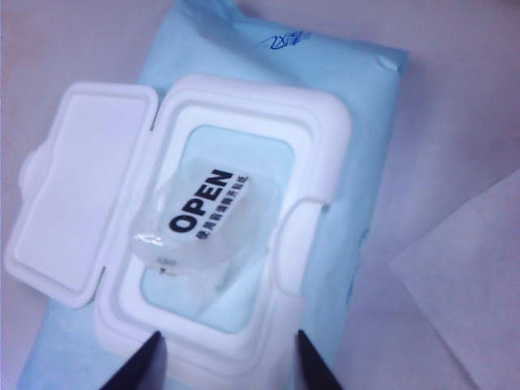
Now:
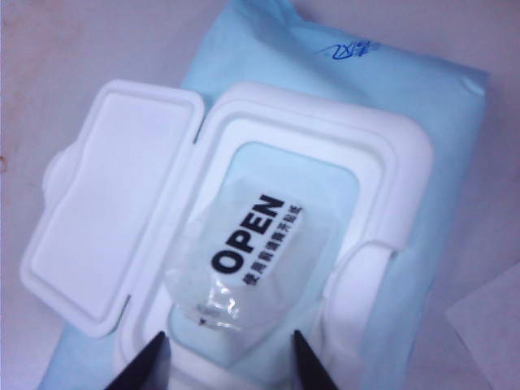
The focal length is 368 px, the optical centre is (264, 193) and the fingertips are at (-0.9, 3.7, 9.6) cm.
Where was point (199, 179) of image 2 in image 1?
[158, 161]
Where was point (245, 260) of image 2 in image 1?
[198, 221]
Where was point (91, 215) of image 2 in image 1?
[65, 204]
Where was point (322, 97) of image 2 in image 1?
[259, 82]
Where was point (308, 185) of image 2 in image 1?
[252, 158]
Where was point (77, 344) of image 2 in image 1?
[61, 316]
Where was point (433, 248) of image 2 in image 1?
[360, 201]
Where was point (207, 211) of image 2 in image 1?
[166, 186]
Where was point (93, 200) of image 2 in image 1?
[66, 190]
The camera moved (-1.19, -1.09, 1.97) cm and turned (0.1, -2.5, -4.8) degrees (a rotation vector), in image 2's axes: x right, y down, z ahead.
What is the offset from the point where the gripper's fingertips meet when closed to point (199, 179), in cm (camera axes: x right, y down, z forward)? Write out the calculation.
In image 1: (158, 161)
Lens distortion: small
With the camera's turn undone = (158, 161) rotated by (-0.1, 2.5, 4.8) degrees = (178, 154)
Disparity in y = 154 − 179 = -25 px
Pixels from centre = 154 − 193 = -39 px
Depth = (focal length × move down − pixels from centre × move ahead) ÷ disparity = (368 × (-1.09) − (-39) × 1.97) ÷ (-25) = (-401.12 − (-76.83)) ÷ (-25) = -324.29 ÷ (-25) = 13.0 cm
Right of the camera = (x − centre x) × depth ÷ focal length = (199 − 264) × 13.0 ÷ 368 = -2.3 cm
Down from the camera = (y − centre y) × depth ÷ focal length = (179 − 193) × 13.0 ÷ 368 = -0.5 cm
From the fingertips = (right, down, depth) − fingertips = (-2.3, -0.5, 13.0) − (-0.9, 3.7, 9.6) = (-1.4, -4.2, 3.4) cm
Between the fingers? no
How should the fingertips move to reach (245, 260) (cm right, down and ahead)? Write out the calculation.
In image 1: (198, 221)
Lens distortion: small
With the camera's turn undone = (198, 221) rotated by (-0.1, 2.5, 4.8) degrees = (212, 217)
Disparity in y = 217 − 260 = -43 px
Pixels from centre = 217 − 193 = 24 px
Depth = (focal length × move down − pixels from centre × move ahead) ÷ disparity = (368 × (-1.09) − 24 × 1.97) ÷ (-43) = (-401.12 − 47.28) ÷ (-43) = -448.4 ÷ (-43) = 10.4 cm
Right of the camera = (x − centre x) × depth ÷ focal length = (245 − 264) × 10.4 ÷ 368 = -0.5 cm
Down from the camera = (y − centre y) × depth ÷ focal length = (260 − 193) × 10.4 ÷ 368 = 1.9 cm
From the fingertips = (right, down, depth) − fingertips = (-0.5, 1.9, 10.4) − (-0.9, 3.7, 9.6) = (0.4, -1.8, 0.8) cm
Between the fingers? no
